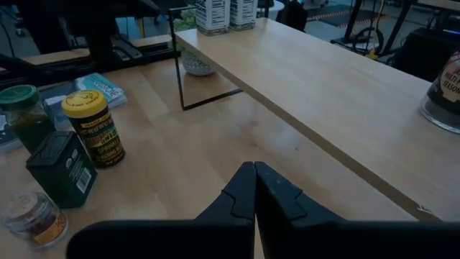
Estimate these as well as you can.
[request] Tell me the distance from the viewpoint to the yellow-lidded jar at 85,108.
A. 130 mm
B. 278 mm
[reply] B. 278 mm
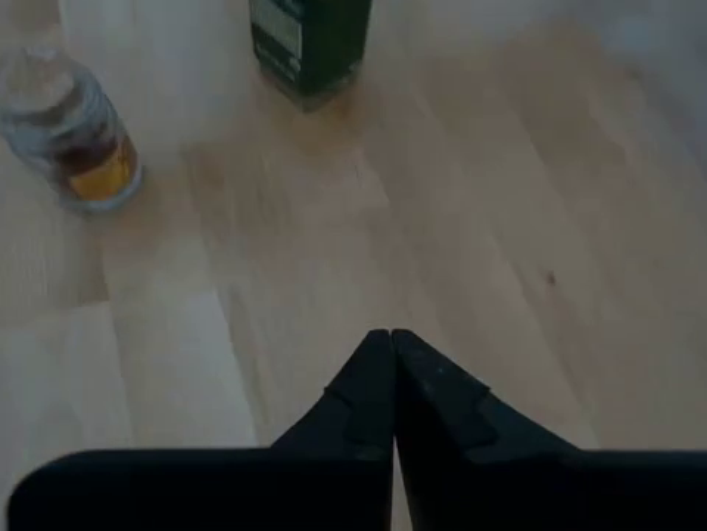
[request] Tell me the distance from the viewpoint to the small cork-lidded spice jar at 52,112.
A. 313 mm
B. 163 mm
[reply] B. 163 mm
